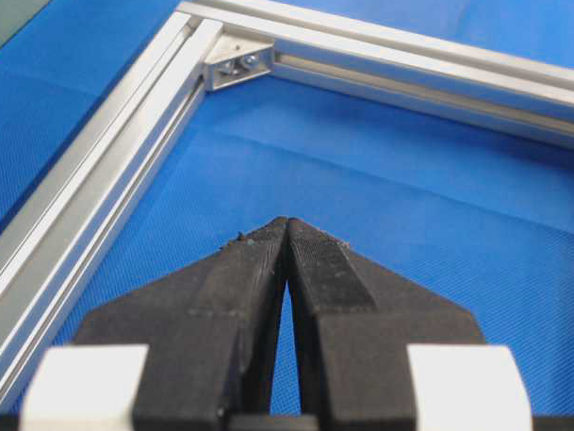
Operator: Which is the more faraway one, pixel (352, 165) or pixel (115, 372)?
Robot: Pixel (352, 165) is deeper.
Operator: In this picture, how far from the camera is pixel (404, 206)?
Robot: Somewhere near 11.1 in.
Operator: distance from camera to pixel (239, 270)?
Robot: The depth is 3.8 in.
Operator: Can you estimate how far pixel (340, 36) is from pixel (352, 165)?
Robot: About 3.1 in apart.
Operator: Which of pixel (340, 36) and pixel (325, 356) is at the greater distance from the camera?
Robot: Pixel (340, 36) is further.
Operator: What is the distance between the camera and pixel (236, 21)?
Robot: That's 13.0 in.
Operator: Compute the norm of the vector from pixel (236, 21) to pixel (115, 372).
Robot: My estimate is 11.5 in.
